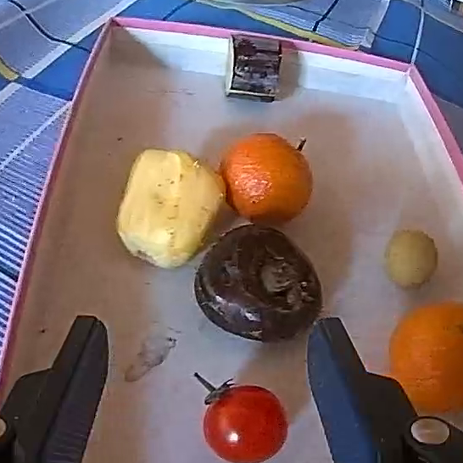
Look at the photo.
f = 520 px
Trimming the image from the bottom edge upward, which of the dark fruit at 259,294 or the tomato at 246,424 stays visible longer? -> the dark fruit
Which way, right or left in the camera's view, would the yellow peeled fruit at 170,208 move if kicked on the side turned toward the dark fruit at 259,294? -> left
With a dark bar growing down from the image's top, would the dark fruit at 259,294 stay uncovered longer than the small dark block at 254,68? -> yes
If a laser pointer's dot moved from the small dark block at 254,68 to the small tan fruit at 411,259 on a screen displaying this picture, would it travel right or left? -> right
